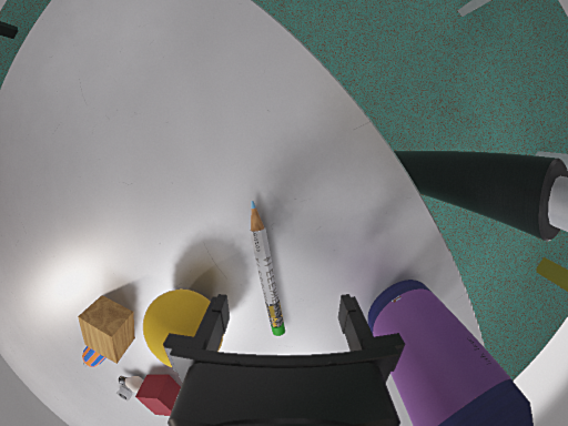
If I'm looking through this camera, how far away is the point at (500, 80) in inches?
The camera is 35.3 inches from the point at (500, 80).
Between the point at (468, 194) and the point at (112, 94), which is nearer the lens?
It's the point at (112, 94).
Please compare the block at pixel (108, 327) and the screwdriver at pixel (91, 357) and say which is nearer to the camera.
The block.
How far away from the viewer does the bulb at pixel (131, 382) sit in inches?
Approximately 7.0 inches.
Pick the nearer of the ball at pixel (173, 318) and the bottle at pixel (444, 364).
Closer: the bottle
The pencil at pixel (266, 272) — depth in inches?
Maybe 5.8 inches.
Guess how far the cube at pixel (159, 394) is from the lens. (Unit: inches)
Maybe 6.3 inches.
